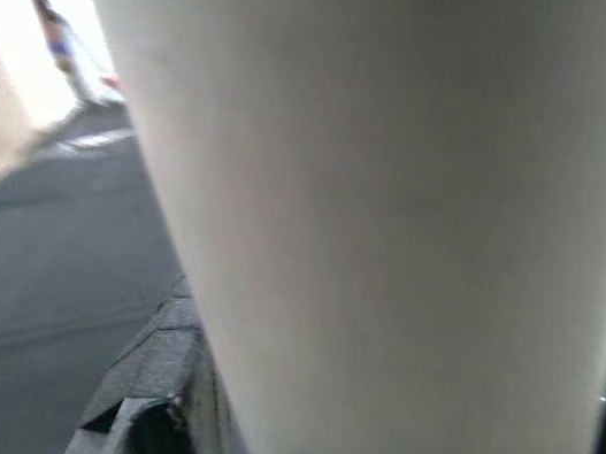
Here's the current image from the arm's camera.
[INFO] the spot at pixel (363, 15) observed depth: 30 millimeters
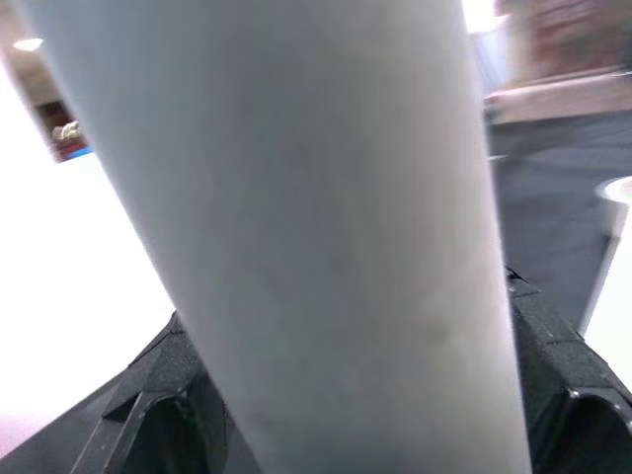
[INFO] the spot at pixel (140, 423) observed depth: 58 millimeters
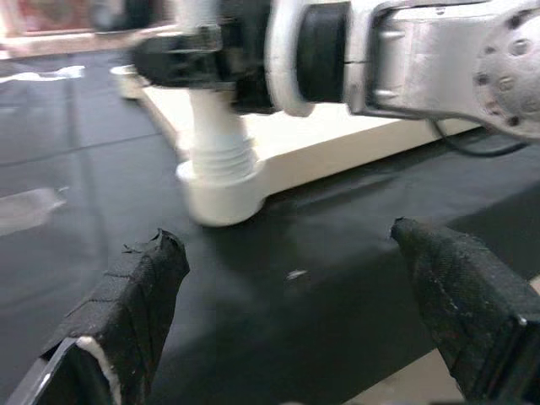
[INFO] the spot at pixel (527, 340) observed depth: 59 millimeters
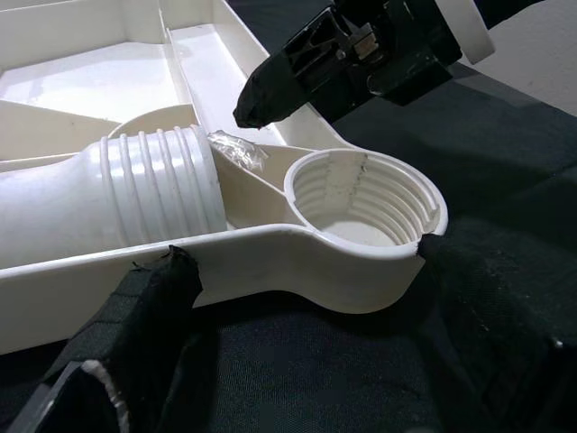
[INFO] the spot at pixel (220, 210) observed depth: 116 millimeters
